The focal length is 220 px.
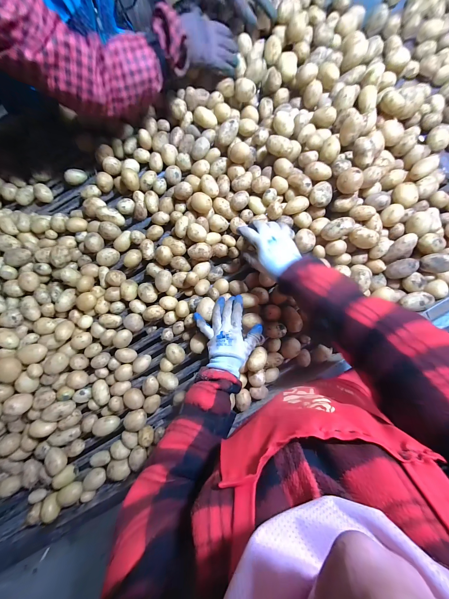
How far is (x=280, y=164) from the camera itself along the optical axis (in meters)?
0.517

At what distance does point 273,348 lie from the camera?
519mm

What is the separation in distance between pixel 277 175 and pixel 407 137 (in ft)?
0.973

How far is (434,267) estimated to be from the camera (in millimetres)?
466

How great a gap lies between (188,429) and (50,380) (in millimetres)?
397

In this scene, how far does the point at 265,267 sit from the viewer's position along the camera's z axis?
16.66 inches

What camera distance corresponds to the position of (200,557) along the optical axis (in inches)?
6.93

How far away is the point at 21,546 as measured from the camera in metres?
0.523

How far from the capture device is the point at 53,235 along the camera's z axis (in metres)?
0.577

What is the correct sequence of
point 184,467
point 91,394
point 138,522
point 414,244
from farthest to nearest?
1. point 91,394
2. point 414,244
3. point 184,467
4. point 138,522

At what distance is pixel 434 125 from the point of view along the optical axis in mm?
527

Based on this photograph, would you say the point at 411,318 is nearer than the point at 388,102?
Yes

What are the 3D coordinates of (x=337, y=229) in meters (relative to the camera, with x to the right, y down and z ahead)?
(0.252, -0.157, 0.485)

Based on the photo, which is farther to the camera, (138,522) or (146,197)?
(146,197)

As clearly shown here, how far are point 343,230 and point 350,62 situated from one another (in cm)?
40.9

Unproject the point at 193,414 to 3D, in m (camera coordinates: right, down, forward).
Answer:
(-0.059, 0.217, 0.410)

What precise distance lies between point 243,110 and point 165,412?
80.4 cm

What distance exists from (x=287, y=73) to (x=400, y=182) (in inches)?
15.11

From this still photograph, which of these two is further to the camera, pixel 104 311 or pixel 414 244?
pixel 104 311

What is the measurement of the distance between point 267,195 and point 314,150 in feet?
0.489

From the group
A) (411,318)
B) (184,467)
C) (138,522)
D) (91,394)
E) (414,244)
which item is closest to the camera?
(138,522)

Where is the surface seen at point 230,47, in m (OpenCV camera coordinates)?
(0.015, -0.615, 0.530)

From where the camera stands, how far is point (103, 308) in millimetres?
558
